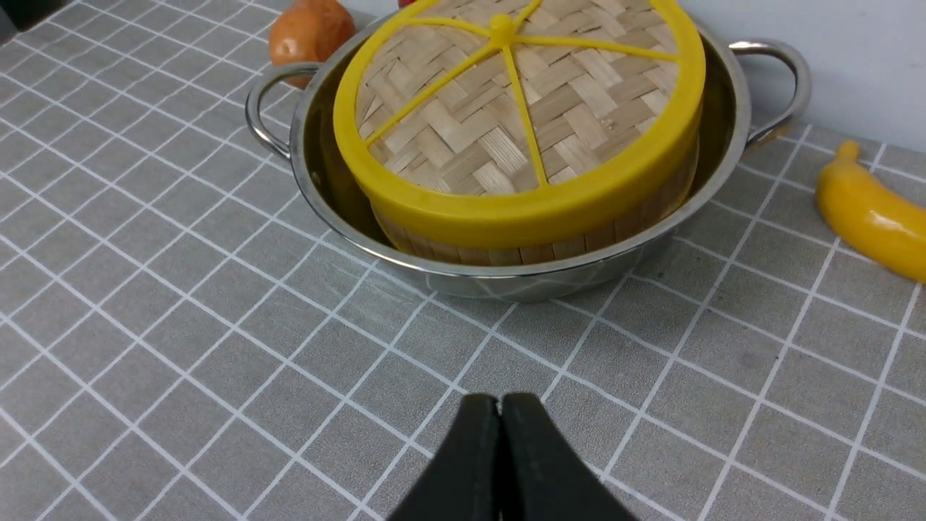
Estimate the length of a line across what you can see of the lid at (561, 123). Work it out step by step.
True size ≈ 20.0 cm
Endpoints: (335, 123), (695, 123)
Apparent size = 695 - 335 = 360 px
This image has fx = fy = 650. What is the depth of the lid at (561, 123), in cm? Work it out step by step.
Depth = focal length * true size / apparent size = 650 * 20.0 / 360 = 36.1 cm
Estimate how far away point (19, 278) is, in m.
0.479
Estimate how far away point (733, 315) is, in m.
0.374
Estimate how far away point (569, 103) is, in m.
0.348
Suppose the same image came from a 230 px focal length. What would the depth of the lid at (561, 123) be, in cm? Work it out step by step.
Depth = focal length * true size / apparent size = 230 * 20.0 / 360 = 12.8 cm
